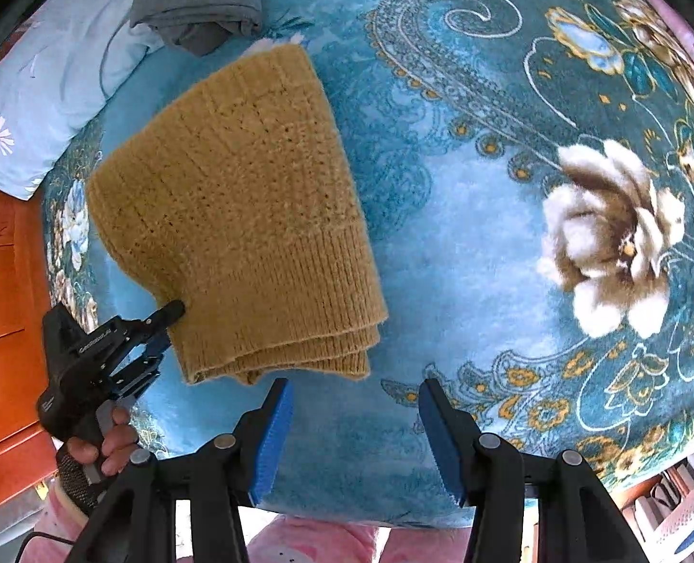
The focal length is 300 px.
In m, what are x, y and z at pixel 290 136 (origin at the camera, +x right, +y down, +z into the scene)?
(-0.038, -0.097, 0.178)

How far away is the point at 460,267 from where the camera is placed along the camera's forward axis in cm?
19.6

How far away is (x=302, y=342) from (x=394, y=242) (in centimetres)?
9.8

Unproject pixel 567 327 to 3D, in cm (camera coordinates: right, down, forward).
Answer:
(16.3, 3.1, 17.2)

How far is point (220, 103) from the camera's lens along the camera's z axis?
0.174 metres

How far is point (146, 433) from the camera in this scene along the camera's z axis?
41.9cm

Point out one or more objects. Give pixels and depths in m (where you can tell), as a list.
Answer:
- sweater (240, 210): 0.198 m
- blanket (475, 219): 0.188 m
- grey garment (196, 14)
- pale blue pillow (52, 91)
- orange wooden bedside (5, 315)

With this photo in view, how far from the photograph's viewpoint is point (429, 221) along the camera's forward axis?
199 millimetres

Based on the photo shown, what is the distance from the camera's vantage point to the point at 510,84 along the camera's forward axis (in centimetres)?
16.0

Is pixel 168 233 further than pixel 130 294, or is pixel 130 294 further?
pixel 130 294

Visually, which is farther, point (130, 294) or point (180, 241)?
point (130, 294)

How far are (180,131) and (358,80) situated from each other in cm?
14.6

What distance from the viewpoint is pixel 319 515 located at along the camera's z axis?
0.286 meters

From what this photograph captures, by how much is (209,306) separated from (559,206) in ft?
0.918

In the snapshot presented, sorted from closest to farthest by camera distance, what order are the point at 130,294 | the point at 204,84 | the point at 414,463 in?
the point at 204,84
the point at 414,463
the point at 130,294

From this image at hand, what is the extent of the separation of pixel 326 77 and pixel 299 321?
7.92 inches

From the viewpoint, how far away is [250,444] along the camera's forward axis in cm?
7.3

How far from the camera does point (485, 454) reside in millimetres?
62
